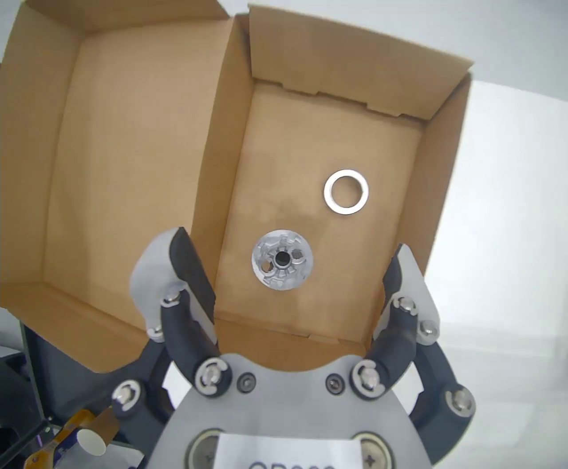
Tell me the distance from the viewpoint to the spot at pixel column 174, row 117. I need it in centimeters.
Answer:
The spot at pixel column 174, row 117 sits about 19.0cm away.
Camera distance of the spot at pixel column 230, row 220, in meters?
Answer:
It's about 0.253m away.
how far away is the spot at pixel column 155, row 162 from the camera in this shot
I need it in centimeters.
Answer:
Close to 19.6cm.
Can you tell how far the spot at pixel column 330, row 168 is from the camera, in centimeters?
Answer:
Somewhere near 24.3cm.
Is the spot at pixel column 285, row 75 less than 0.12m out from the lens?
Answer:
nope
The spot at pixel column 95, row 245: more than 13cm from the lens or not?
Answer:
yep
